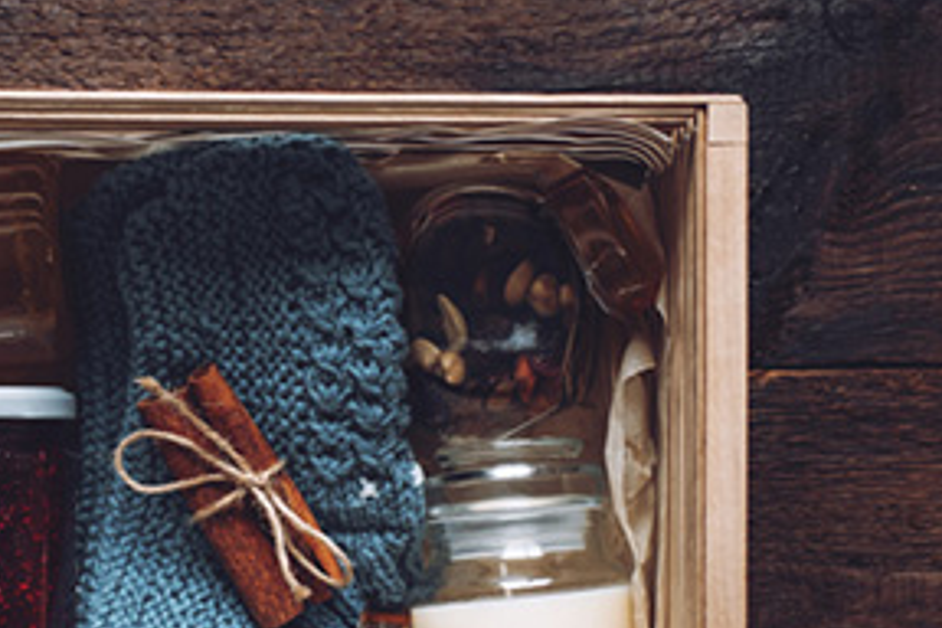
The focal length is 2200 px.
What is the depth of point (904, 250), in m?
0.802
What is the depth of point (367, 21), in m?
0.800
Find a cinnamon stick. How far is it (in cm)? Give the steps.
Pixel: (240, 518)
Endpoints: (184, 384), (292, 619)
Size in pixels = √((292 − 184)² + (619 − 384)²) = 259 px
Real size ≈ 8.8 cm
Depth = focal length × real size / size in pixels = 2200 × 8.8 / 259 = 74.7 cm
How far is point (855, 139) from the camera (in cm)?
80.2
